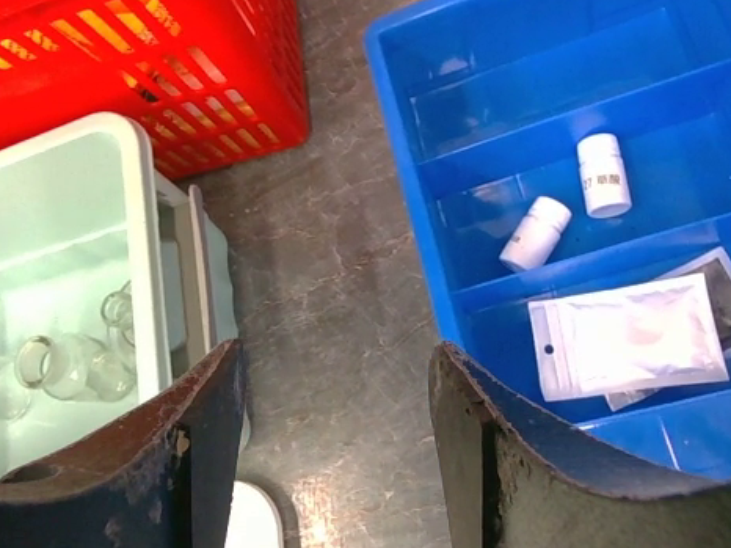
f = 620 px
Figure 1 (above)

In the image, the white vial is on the right.
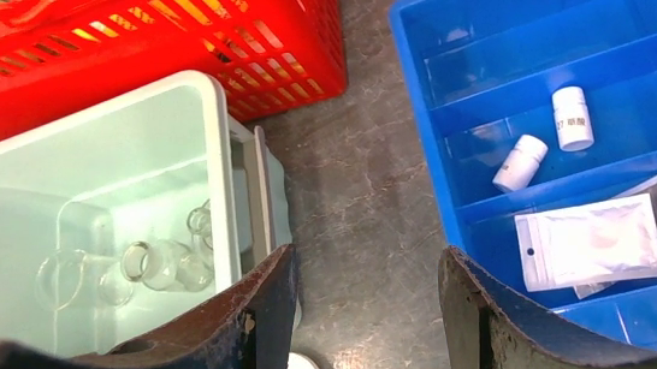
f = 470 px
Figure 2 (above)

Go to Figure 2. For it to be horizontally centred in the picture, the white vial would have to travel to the left.
